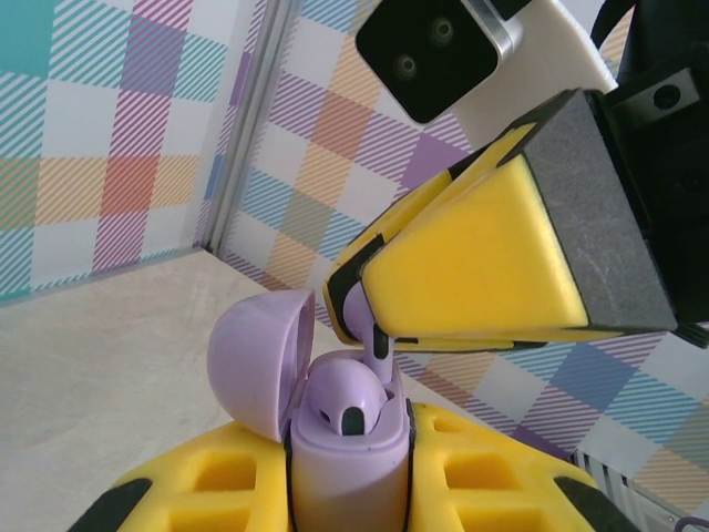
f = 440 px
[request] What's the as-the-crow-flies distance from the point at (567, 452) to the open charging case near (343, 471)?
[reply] The distance is about 30.3 inches.
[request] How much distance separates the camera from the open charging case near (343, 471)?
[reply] It's roughly 2.5 inches from the lens.
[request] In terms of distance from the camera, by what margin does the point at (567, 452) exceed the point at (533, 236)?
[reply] Looks like 24.1 inches.
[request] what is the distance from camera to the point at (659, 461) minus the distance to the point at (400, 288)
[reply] Something like 22.0 inches.
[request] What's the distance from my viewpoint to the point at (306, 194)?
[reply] Approximately 30.6 inches.
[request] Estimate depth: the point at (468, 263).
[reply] The depth is 3.2 inches.
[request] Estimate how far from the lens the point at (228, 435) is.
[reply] Somewhere near 2.8 inches.
